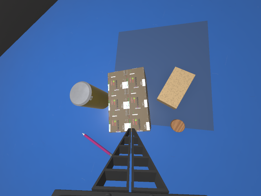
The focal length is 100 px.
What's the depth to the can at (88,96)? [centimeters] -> 24.9 centimeters.
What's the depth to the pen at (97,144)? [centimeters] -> 33.9 centimeters.
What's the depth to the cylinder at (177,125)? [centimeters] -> 27.9 centimeters.
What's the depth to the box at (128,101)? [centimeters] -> 25.7 centimeters.
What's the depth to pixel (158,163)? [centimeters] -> 29.5 centimeters.
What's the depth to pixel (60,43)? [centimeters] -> 47.8 centimeters.
